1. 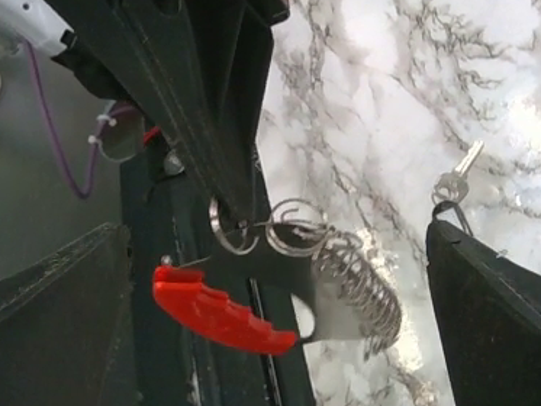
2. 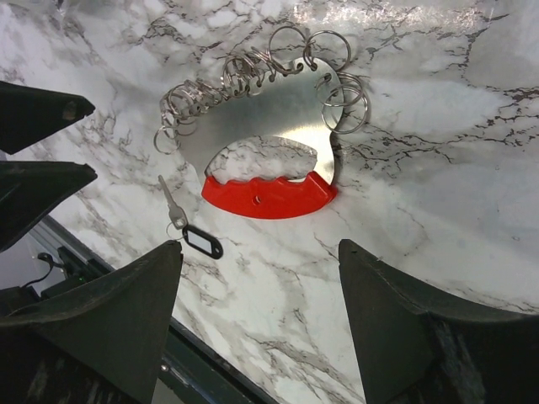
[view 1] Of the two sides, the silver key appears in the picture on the right.
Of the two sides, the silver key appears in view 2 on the left.
